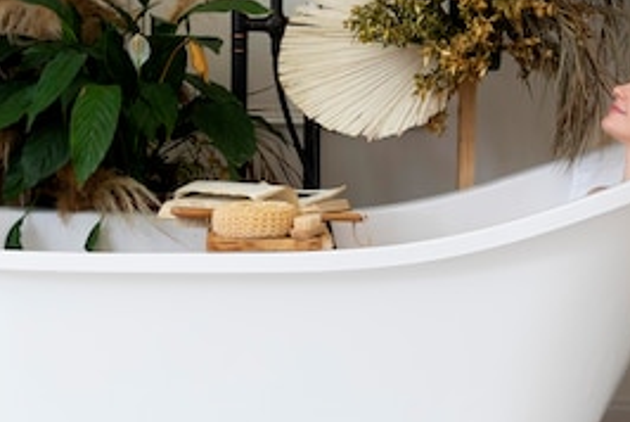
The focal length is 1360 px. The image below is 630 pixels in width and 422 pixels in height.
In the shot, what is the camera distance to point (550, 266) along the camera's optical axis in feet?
6.22

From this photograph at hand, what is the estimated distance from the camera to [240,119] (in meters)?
2.35

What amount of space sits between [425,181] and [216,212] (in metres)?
0.75

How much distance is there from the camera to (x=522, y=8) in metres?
2.28

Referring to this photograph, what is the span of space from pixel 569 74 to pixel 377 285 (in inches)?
24.9

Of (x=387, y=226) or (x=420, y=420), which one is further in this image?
(x=387, y=226)

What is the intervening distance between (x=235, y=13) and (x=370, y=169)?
1.59 ft

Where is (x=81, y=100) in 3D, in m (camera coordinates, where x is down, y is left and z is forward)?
(-0.18, 0.37, 2.16)

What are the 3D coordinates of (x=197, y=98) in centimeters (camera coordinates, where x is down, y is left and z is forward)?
(-20, 21, 240)

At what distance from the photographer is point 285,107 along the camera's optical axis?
2496 millimetres

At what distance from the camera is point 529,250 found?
1.89 meters

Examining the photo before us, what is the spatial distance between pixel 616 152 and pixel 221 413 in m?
0.81

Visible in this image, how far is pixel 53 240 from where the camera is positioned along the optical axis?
230 centimetres

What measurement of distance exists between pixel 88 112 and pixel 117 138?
205mm

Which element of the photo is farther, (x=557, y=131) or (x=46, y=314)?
(x=557, y=131)

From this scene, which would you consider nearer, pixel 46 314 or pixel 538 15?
pixel 46 314

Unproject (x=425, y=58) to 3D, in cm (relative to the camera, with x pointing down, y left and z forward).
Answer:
(-27, -19, 237)

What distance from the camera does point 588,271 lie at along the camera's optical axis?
1.91 m

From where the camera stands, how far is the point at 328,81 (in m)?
2.41

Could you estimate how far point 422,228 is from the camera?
2.36 metres

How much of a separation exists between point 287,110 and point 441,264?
711 mm
